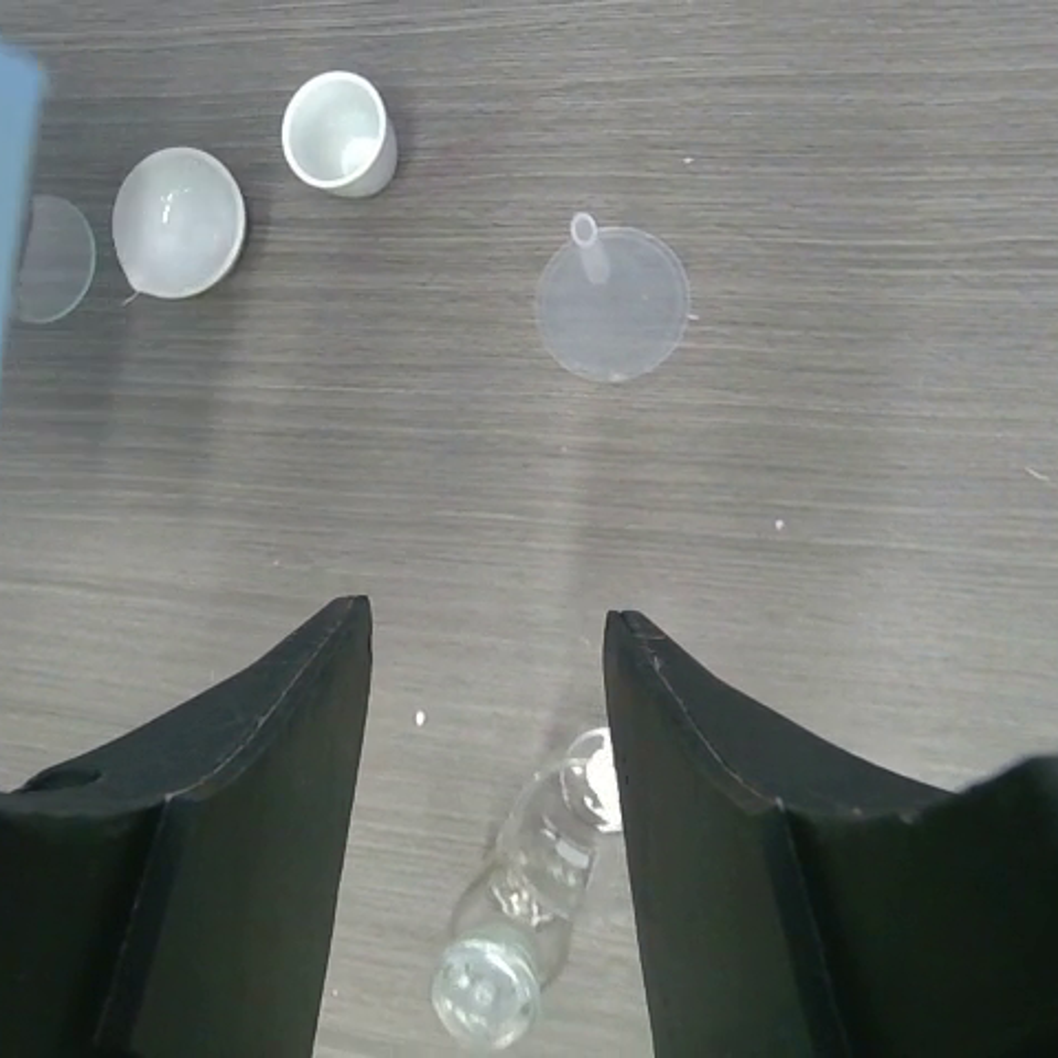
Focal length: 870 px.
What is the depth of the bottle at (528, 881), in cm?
33.3
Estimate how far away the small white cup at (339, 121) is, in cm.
34.4
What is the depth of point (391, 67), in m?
0.378
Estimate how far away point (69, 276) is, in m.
0.415
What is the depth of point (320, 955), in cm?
11.4
